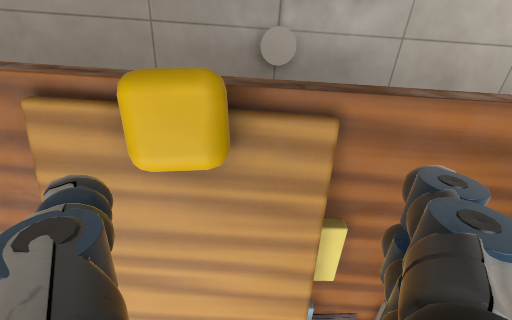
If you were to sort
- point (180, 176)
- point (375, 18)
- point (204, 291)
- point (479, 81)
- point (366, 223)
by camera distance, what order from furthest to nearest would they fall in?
1. point (479, 81)
2. point (375, 18)
3. point (366, 223)
4. point (204, 291)
5. point (180, 176)

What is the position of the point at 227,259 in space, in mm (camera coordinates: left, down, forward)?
(34, 120, 305)

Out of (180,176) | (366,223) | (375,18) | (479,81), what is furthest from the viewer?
(479,81)

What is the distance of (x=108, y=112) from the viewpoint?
0.25 meters

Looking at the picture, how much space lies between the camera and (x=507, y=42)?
923 millimetres

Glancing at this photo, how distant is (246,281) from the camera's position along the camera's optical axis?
0.32 meters

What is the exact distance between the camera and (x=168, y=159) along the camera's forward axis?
21.3 cm

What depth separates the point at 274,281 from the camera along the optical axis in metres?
0.32

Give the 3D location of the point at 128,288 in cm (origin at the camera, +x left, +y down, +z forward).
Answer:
(15.9, 16.0, 31.5)

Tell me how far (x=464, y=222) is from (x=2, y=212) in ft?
1.54

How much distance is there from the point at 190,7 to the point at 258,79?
754mm

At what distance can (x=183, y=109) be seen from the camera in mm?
200

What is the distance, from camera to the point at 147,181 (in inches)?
10.70

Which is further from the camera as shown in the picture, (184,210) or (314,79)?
(314,79)

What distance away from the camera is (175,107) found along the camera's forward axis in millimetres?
199

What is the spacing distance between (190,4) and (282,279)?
0.91m

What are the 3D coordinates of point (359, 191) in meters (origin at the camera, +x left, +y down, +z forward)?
(-0.130, 0.040, 0.317)

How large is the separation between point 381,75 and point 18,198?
108.8 centimetres

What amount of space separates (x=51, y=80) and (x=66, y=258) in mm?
268

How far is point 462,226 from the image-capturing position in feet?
0.21

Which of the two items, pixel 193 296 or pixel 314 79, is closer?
pixel 193 296

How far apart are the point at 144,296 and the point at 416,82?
1123 millimetres

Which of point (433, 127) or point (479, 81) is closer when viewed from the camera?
point (433, 127)
